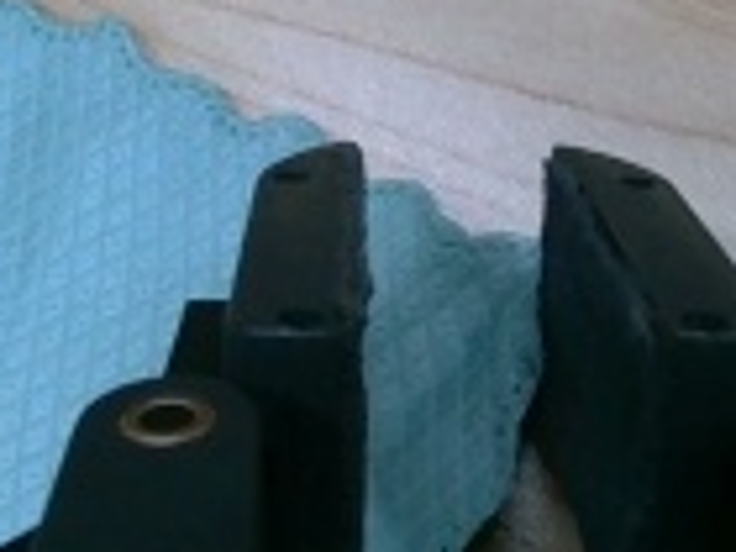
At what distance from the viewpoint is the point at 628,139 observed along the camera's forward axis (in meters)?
0.120

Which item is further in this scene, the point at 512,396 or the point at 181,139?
the point at 181,139

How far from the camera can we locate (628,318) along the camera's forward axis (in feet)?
0.248

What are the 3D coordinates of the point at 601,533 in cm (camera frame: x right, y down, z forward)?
(1.6, 1.8, 8.0)

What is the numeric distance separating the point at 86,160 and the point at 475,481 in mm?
53

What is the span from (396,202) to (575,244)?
27mm

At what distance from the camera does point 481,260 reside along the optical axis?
3.95 inches

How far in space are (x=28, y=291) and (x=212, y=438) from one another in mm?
50

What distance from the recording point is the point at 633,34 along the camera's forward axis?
0.411ft

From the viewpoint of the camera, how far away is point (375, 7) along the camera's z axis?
0.132 metres

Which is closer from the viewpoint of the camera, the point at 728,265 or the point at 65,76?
the point at 728,265

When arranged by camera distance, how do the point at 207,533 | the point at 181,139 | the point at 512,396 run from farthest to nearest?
the point at 181,139 > the point at 512,396 > the point at 207,533

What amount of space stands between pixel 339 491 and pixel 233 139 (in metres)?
0.056

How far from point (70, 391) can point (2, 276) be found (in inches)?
0.88

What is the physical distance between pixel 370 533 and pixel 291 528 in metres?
0.023

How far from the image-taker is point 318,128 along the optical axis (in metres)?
0.126

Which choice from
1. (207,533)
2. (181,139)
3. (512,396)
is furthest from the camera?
(181,139)

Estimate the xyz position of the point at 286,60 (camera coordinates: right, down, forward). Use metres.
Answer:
(-0.009, -0.025, 0.130)

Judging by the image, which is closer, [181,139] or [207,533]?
[207,533]

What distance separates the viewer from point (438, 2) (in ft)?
0.428

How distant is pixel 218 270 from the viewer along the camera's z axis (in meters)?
0.106

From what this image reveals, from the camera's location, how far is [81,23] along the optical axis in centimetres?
13.6

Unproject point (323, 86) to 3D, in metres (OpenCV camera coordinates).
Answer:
(-0.005, -0.021, 0.128)
